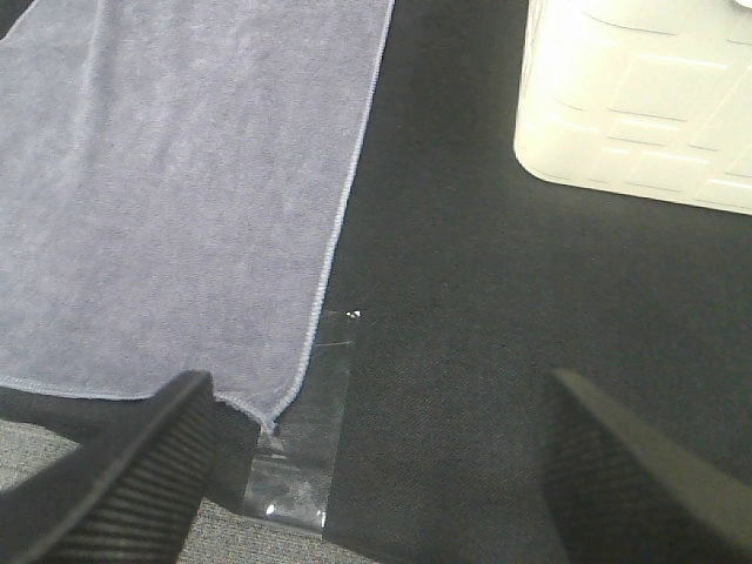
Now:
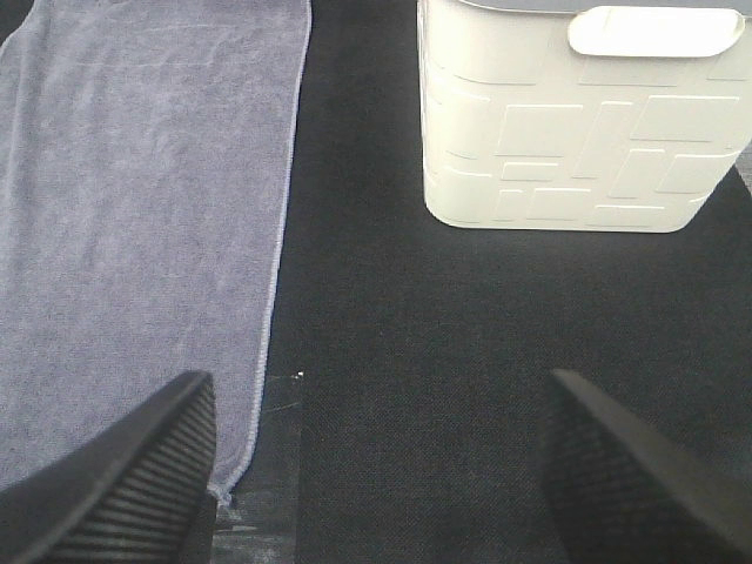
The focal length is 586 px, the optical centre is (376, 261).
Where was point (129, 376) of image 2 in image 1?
[189, 288]
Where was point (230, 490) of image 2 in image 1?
[275, 419]
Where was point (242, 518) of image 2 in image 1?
[283, 448]
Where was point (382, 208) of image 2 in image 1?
[466, 148]
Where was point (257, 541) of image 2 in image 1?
[295, 472]
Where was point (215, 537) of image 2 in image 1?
[255, 461]
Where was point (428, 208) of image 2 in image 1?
[516, 155]
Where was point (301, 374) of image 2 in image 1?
[357, 313]
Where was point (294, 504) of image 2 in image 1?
[335, 443]
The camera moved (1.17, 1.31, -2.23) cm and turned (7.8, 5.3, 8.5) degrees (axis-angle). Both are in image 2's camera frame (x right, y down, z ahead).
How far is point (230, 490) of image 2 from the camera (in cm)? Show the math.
Same point in image 1: (275, 419)
Lens distortion: small
With the camera's turn undone = (275, 419) rotated by (-7.8, -5.3, -8.5) degrees = (244, 531)
Shift in y = 531 - 490 = 41 px
Pixels from centre = 531 - 261 = 270 px
Depth = (focal length * move down - pixels from centre * move ahead) / shift = (586 * 1.31 - 270 * (-2.23)) / 41 = (767.66 - (-602.1)) / 41 = 1369.76 / 41 = 33.4 cm
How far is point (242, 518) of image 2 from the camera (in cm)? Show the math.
Same point in image 1: (283, 448)
Lens distortion: small
With the camera's turn undone = (283, 448) rotated by (-7.8, -5.3, -8.5) degrees = (257, 562)
Shift in y = 562 - 518 = 44 px
Pixels from centre = 562 - 261 = 301 px
Depth = (focal length * move down - pixels from centre * move ahead) / shift = (586 * 1.31 - 301 * (-2.23)) / 44 = (767.66 - (-671.23)) / 44 = 1438.89 / 44 = 32.7 cm
